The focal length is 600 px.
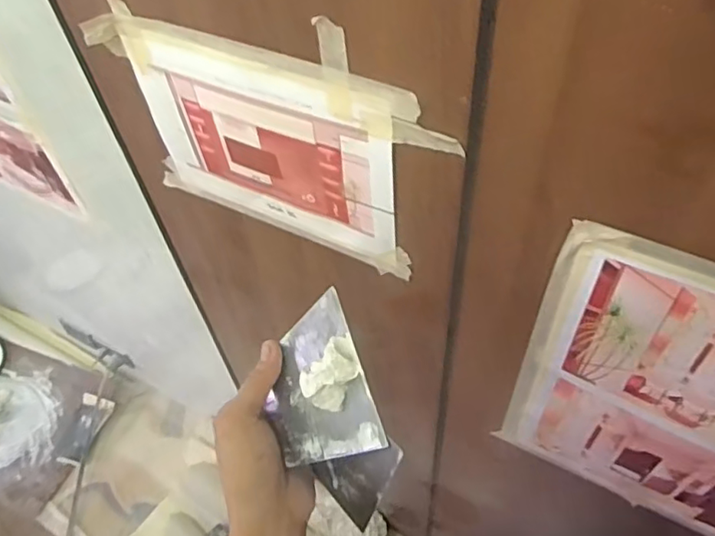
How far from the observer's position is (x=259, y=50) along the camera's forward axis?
50.0 centimetres

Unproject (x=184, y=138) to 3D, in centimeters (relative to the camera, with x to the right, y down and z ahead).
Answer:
(-18.8, -14.0, 65.0)

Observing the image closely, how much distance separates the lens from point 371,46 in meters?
0.44

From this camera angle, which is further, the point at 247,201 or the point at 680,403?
the point at 247,201

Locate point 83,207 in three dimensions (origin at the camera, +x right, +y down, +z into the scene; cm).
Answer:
(-43.7, -9.7, 95.1)

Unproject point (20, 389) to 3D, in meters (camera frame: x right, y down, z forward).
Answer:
(-0.986, 0.355, 1.748)

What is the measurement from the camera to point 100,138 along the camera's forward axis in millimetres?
868

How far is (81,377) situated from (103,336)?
0.21 meters

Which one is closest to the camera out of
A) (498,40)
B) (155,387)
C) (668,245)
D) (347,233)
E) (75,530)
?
(498,40)

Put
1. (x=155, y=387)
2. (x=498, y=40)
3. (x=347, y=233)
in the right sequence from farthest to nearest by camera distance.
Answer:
(x=155, y=387)
(x=347, y=233)
(x=498, y=40)

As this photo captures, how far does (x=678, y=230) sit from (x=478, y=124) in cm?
15.9

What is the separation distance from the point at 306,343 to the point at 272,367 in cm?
3.0

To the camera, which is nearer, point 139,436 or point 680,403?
point 680,403

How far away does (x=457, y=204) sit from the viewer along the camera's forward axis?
1.683 feet

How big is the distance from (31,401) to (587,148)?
1.78 metres

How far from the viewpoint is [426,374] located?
79.0 centimetres

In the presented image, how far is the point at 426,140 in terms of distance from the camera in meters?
0.47

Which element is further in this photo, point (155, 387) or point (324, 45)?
point (155, 387)

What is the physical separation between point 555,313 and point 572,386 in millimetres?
118

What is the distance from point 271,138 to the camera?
0.57 metres

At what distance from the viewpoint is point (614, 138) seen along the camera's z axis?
0.40 m

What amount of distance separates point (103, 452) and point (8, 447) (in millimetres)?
275

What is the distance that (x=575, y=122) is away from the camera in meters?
0.40
